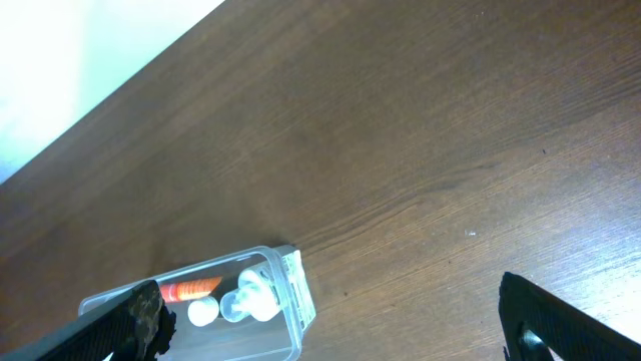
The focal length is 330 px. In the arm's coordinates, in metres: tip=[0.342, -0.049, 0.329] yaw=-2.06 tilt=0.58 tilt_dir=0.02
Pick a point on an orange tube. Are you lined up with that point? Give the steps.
Orange tube: at (192, 290)
Spot straight below the gripper: (398, 223)
Gap right in the image ≈ -0.290 m
Gap up in the image ≈ -0.101 m
Image right, in the arm's axes = (cos(yaw), sin(yaw)) = (cos(-2.06), sin(-2.06)) = (-0.470, -0.883)
Image up, in the arm's axes = (-sin(yaw), cos(yaw)) = (0.883, -0.470)
Move = gap right · image right + gap up · image up = -0.290 · (-0.470, -0.883) + (-0.101) · (0.883, -0.470) = (0.047, 0.304) m
Goal = tip + move = (0.342, -0.049) + (0.047, 0.304) = (0.389, 0.255) m
Distance to move = √(0.047² + 0.304²) = 0.308 m
Lined up (within 0.02 m)? 0.308 ≥ 0.02, so no
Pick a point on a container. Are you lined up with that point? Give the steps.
Container: at (250, 339)
Spot straight below the gripper: (398, 223)
Gap right in the image ≈ -0.215 m
Gap up in the image ≈ -0.175 m
Image right, in the arm's axes = (cos(yaw), sin(yaw)) = (cos(-2.06), sin(-2.06)) = (-0.470, -0.883)
Image up, in the arm's axes = (-sin(yaw), cos(yaw)) = (0.883, -0.470)
Move = gap right · image right + gap up · image up = -0.215 · (-0.470, -0.883) + (-0.175) · (0.883, -0.470) = (-0.053, 0.272) m
Goal = tip + move = (0.342, -0.049) + (-0.053, 0.272) = (0.289, 0.223) m
Distance to move = √((-0.053)² + 0.272²) = 0.277 m
Lined up (within 0.02 m)? 0.277 ≥ 0.02, so no
